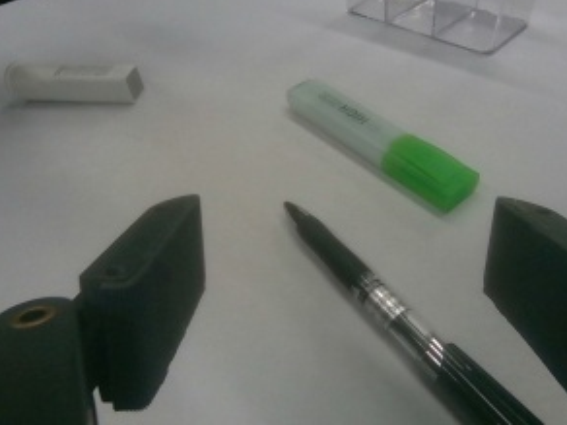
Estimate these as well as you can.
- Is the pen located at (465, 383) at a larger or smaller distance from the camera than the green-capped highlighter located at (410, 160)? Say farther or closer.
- Closer.
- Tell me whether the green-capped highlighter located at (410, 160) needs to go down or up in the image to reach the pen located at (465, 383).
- Down.
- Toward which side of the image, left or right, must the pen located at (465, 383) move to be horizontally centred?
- Left.
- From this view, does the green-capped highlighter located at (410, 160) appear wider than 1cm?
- Yes.
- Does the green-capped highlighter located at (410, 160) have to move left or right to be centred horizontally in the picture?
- Left.
